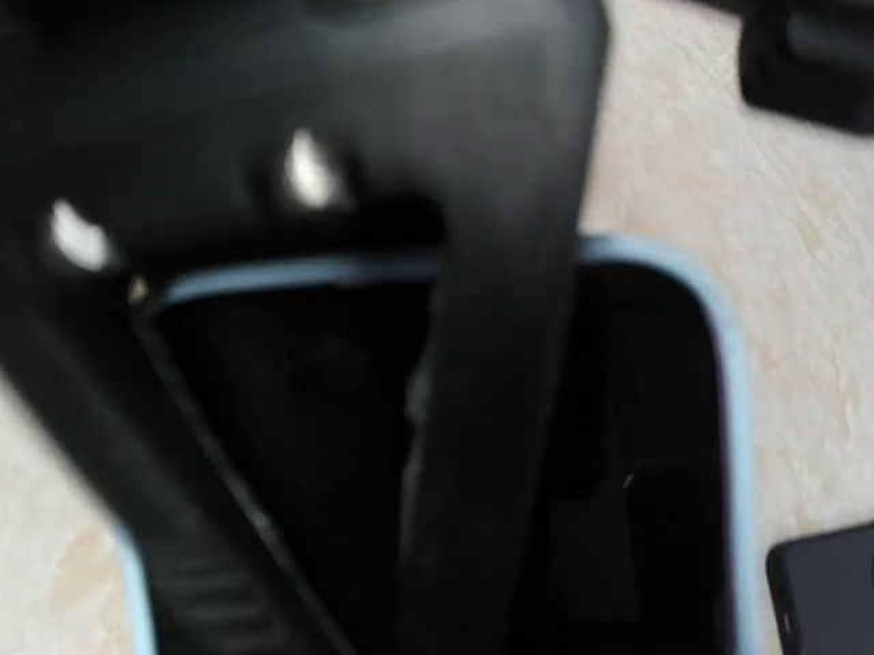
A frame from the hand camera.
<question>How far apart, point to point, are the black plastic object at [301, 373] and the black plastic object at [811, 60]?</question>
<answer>Best guess: 66 mm.</answer>
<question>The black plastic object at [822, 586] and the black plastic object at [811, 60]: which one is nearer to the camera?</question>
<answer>The black plastic object at [811, 60] is closer.</answer>
